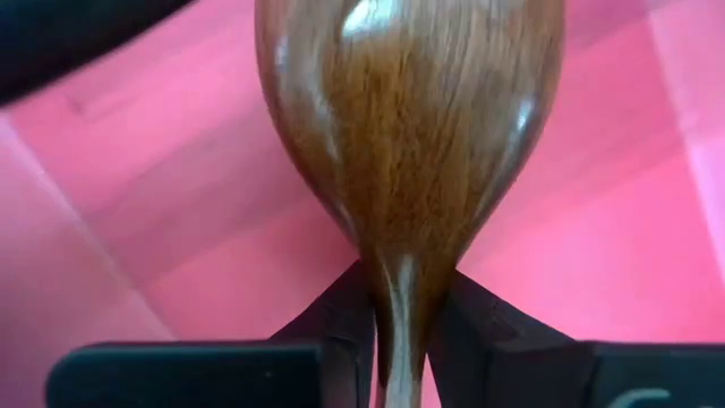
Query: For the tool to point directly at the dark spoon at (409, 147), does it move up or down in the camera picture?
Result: up
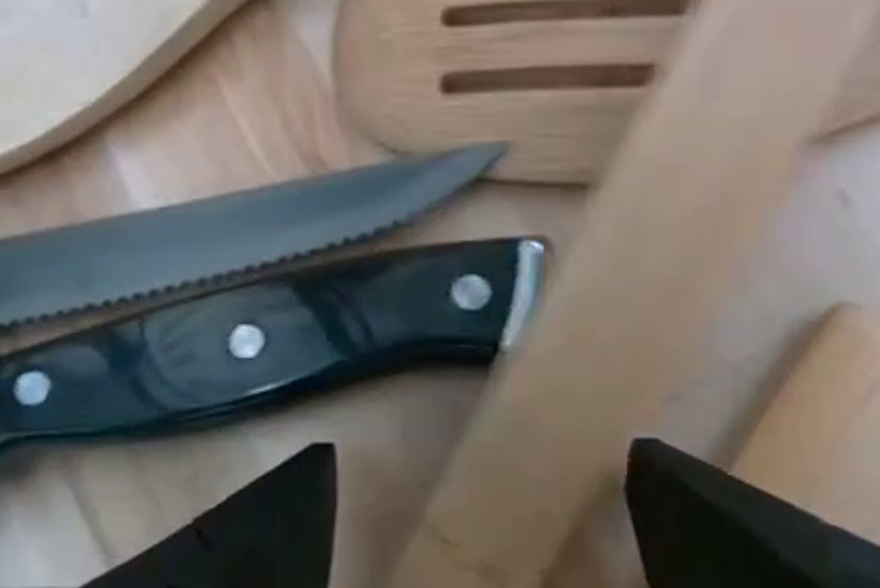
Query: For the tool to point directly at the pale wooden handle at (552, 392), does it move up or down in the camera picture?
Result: up
